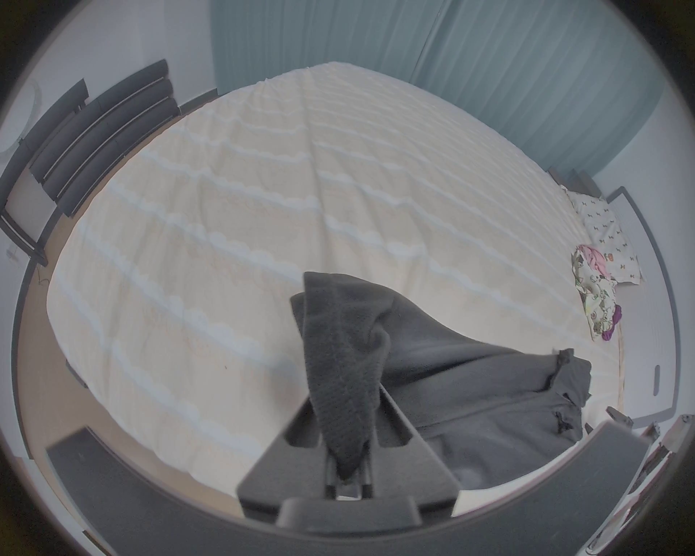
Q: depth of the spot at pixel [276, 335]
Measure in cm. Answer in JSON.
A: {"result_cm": 14.2}
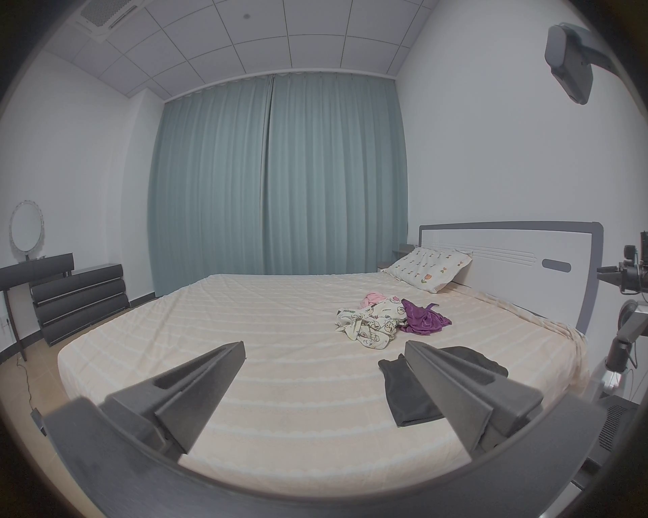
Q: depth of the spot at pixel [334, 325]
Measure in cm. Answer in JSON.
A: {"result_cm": 67.6}
